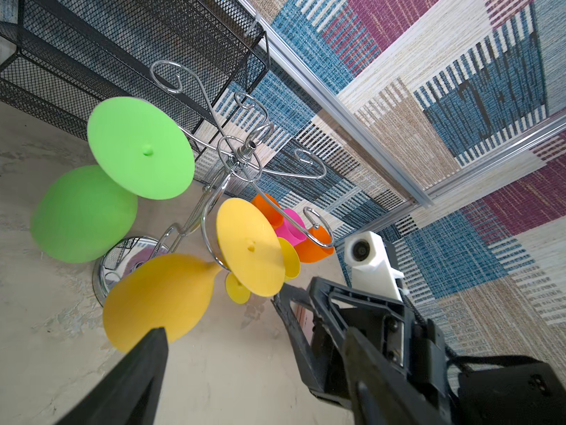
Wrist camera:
depth reading for point 452,173 (inches): 33.6
est. distance point 452,173 to point 336,35 (inches): 24.5
distance camera to point 312,320 (inches): 7.4
farther of point 49,160 and point 276,244: point 49,160
point 243,208-point 336,35 closer to camera: point 243,208
measured depth of point 345,15 (inches): 17.5
point 243,208 distance from point 276,244 (inches): 1.6
